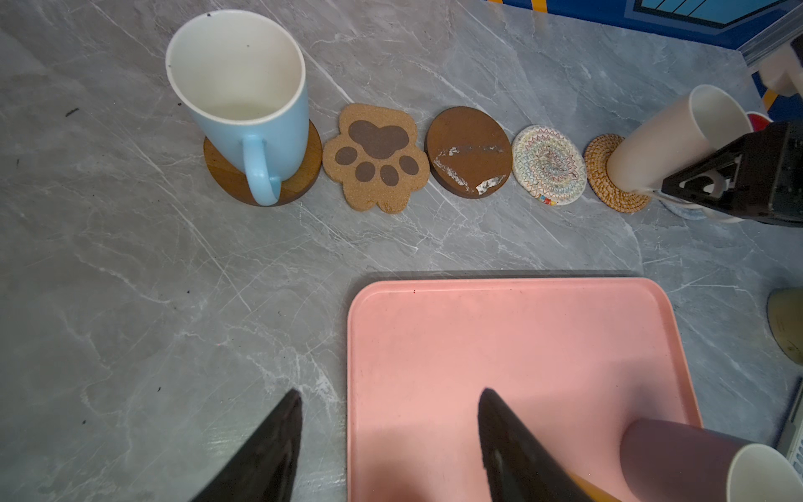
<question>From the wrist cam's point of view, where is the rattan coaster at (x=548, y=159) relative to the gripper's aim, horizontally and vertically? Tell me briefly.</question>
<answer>Shift it 20.4 cm right and 1.9 cm up.</answer>
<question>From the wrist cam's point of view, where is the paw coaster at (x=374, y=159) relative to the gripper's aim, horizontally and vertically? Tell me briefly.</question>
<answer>Shift it 1.5 cm left and 2.8 cm up.</answer>
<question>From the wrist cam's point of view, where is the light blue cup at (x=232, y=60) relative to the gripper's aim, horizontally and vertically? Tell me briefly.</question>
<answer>Shift it 11.8 cm left and 11.0 cm up.</answer>
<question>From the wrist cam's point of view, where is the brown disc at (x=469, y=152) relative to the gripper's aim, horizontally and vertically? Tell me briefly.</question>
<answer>Shift it 9.6 cm right and 3.1 cm up.</answer>
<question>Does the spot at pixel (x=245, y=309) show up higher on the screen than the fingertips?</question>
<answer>Yes.</answer>
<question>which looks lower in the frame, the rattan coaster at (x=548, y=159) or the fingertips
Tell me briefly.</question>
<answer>The fingertips are lower in the frame.</answer>
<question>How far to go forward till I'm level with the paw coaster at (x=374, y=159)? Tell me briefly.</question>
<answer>25.5 cm along the approach axis.</answer>
